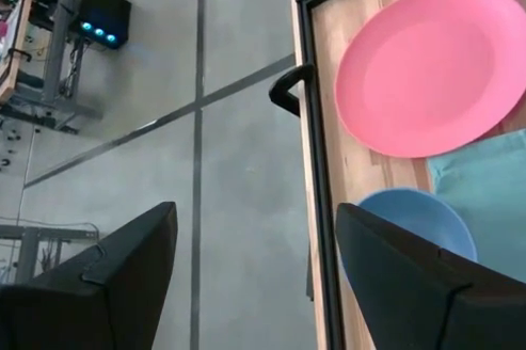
How far would the fingers have to move in a straight line to touch the blue bowl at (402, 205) (m)? Reply in plain English.

Distance is 0.378 m.

How far would the fingers have to move in a straight line to touch the napkin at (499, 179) (m)? Reply in plain English.

Distance is 0.418 m.

